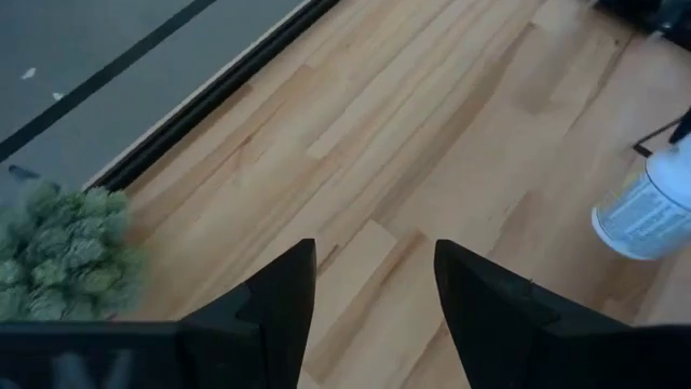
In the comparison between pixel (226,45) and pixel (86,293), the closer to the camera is pixel (86,293).
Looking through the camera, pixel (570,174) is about 18.3 inches away.
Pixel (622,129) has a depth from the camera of 19.4 inches.
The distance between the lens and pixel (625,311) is 16.0 inches.
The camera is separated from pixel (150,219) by 16.2 inches.
